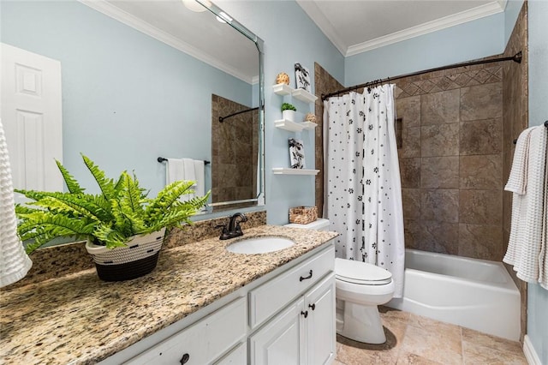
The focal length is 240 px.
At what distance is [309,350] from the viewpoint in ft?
3.93

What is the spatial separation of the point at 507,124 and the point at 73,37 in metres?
3.02

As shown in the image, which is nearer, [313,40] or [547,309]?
[547,309]

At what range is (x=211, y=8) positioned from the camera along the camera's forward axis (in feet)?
4.53

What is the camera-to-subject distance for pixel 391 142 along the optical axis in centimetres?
208

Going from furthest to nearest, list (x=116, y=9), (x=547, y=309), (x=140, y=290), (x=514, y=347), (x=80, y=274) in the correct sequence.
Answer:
(x=514, y=347)
(x=547, y=309)
(x=116, y=9)
(x=80, y=274)
(x=140, y=290)

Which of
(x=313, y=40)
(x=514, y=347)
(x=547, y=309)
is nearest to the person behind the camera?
(x=547, y=309)

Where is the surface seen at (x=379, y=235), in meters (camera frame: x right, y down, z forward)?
(0.92, 0.46, 2.12)

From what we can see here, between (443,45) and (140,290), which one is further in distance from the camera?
(443,45)

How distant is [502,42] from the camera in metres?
2.28

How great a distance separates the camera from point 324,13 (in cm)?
234

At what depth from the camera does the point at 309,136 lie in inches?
89.5

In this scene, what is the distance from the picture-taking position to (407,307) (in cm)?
210

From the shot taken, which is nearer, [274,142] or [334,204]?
[274,142]

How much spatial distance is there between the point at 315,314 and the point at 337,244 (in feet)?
4.06

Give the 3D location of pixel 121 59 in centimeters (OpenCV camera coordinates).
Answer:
(-63, -51, 100)

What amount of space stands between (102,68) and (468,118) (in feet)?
9.80

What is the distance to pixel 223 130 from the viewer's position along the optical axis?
1.45 m

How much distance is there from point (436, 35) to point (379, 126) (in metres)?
1.38

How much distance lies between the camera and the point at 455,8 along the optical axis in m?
2.32

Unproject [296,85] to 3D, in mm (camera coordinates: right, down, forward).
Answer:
(188, -807, 2020)

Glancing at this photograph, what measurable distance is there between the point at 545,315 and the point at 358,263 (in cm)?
101

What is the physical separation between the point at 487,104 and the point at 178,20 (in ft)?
9.05
